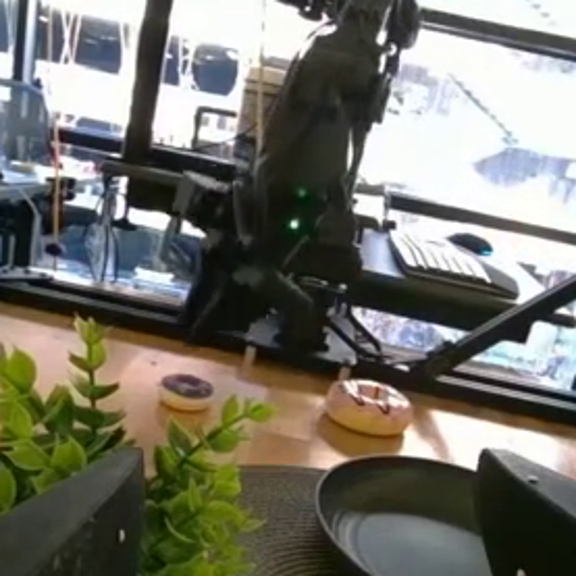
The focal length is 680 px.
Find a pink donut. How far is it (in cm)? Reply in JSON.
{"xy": [367, 406], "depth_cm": 61.6}
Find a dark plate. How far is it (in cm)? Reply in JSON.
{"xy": [396, 502], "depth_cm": 49.4}
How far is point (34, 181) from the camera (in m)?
2.311
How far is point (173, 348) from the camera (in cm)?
75.9
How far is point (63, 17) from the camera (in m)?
3.242
